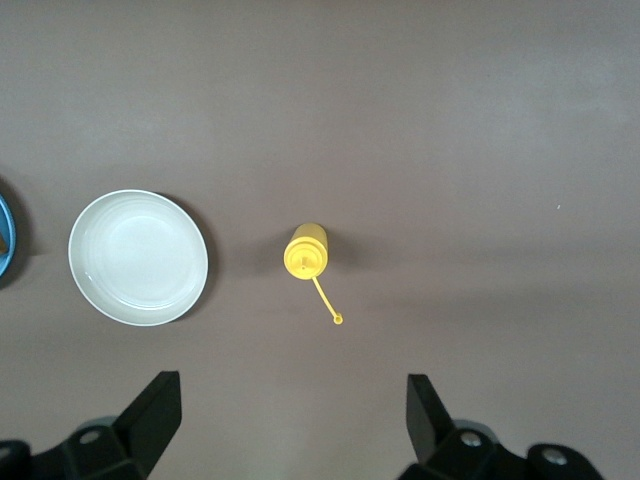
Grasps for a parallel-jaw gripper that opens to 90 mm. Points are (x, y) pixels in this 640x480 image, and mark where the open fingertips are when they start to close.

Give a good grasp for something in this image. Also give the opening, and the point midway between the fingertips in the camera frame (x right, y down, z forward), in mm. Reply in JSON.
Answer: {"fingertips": [[275, 269], [342, 255]], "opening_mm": 77, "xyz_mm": [-16, 24, 439]}

